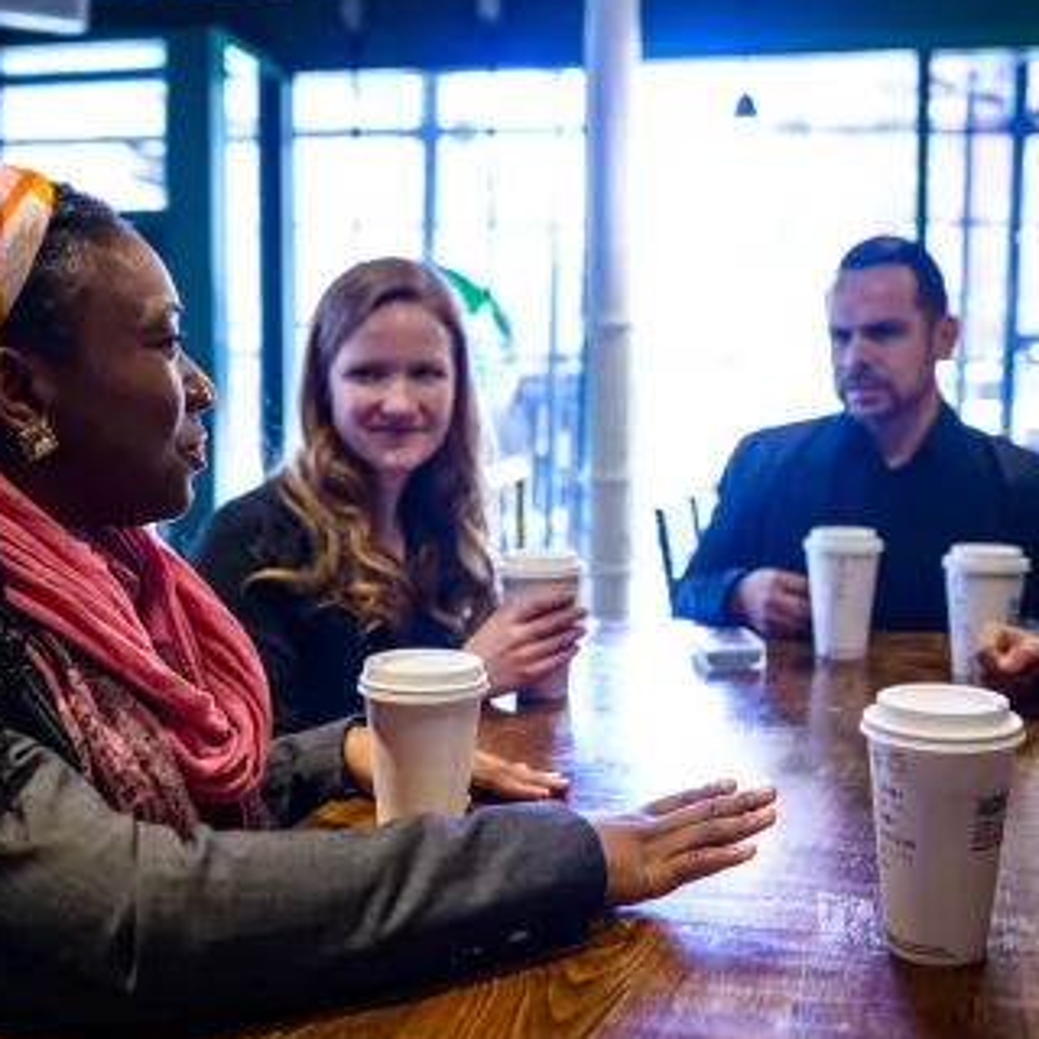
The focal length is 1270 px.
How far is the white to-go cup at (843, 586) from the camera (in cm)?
211.3
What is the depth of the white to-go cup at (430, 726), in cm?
121.6
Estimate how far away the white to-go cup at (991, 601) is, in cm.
193.8
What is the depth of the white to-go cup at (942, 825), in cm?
99.3
